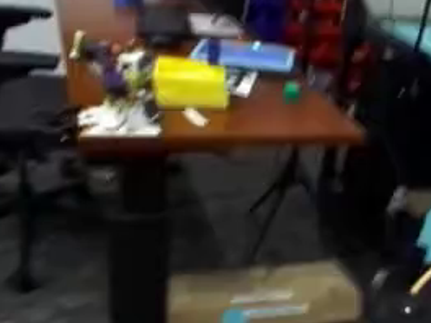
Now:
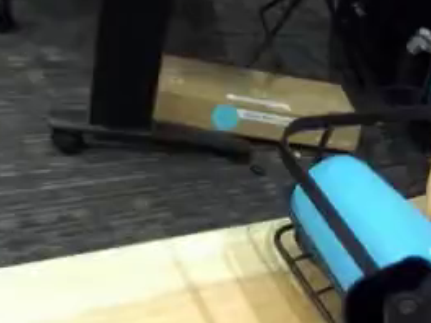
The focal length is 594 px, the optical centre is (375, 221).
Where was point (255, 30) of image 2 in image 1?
[248, 229]
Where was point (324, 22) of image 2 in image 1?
[308, 207]
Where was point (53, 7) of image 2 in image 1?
[65, 259]
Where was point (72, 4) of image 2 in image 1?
[82, 251]
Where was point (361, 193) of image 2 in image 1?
out of view
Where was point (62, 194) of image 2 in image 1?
out of view
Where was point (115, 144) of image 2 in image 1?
out of view
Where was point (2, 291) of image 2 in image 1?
out of view
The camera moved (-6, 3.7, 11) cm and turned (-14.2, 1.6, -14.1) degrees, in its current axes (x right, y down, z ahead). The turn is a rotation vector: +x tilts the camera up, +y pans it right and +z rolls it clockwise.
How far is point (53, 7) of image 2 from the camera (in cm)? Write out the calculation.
Same point in image 1: (65, 259)
Lens distortion: small
Corrected for the turn = (65, 259) rotated by (14.2, -1.6, 14.1) degrees = (52, 28)
Shift in y = 28 - 7 = 21 px
Pixels from centre = 28 - 221 = -193 px
Depth = (focal length · move down - pixels from centre · move ahead) / shift = (594 · 3.7 - (-193) · 11) / 21 = (2197.8 - (-2123)) / 21 = 4320.8 / 21 = 205.8 cm
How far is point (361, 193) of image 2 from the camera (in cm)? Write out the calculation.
Same point in image 1: out of view, so can't triangulate
Depth ≈ 33.7 cm
